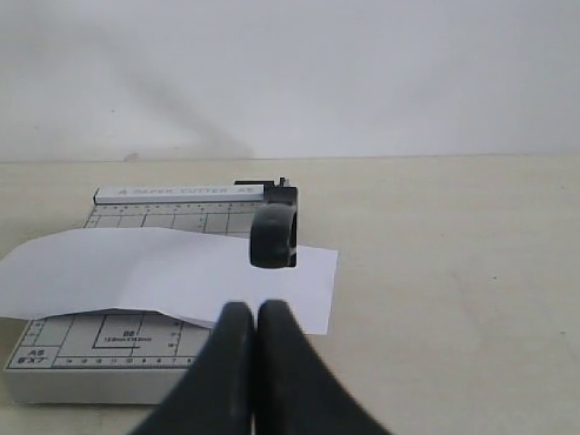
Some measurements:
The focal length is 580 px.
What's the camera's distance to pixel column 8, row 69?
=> 651 millimetres
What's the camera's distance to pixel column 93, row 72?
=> 651 millimetres
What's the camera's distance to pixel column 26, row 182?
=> 675 millimetres
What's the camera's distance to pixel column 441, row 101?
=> 658 millimetres
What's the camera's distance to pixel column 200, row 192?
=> 559 millimetres
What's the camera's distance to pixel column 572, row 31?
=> 608 millimetres
